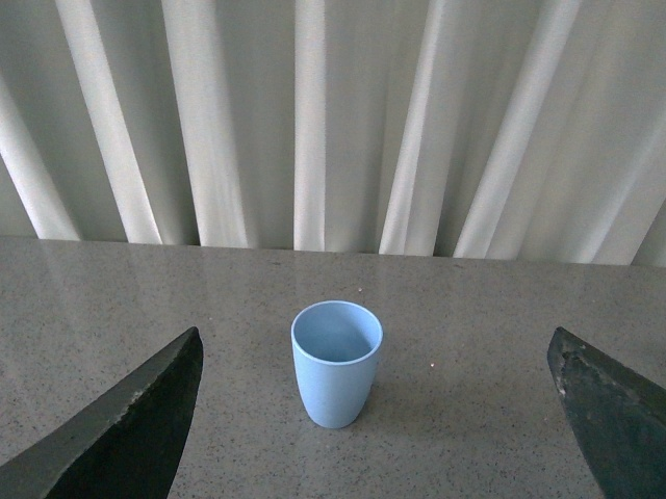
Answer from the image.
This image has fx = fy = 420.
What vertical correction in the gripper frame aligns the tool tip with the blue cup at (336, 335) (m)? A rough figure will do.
0.20 down
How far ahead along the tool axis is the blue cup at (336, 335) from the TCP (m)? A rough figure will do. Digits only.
0.23
